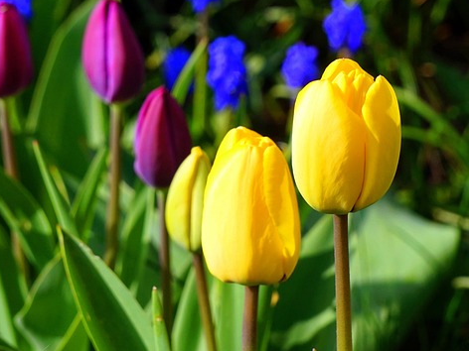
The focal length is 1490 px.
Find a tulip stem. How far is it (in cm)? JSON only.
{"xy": [12, 175], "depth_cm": 74.6}
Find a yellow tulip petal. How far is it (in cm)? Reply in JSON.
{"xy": [231, 214], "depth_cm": 54.3}
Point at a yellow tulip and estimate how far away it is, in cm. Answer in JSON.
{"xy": [249, 212], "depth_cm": 54.1}
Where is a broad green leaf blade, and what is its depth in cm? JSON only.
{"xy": [68, 98], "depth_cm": 85.9}
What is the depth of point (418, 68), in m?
1.022
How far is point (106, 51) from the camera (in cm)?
68.5
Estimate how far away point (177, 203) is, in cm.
61.1
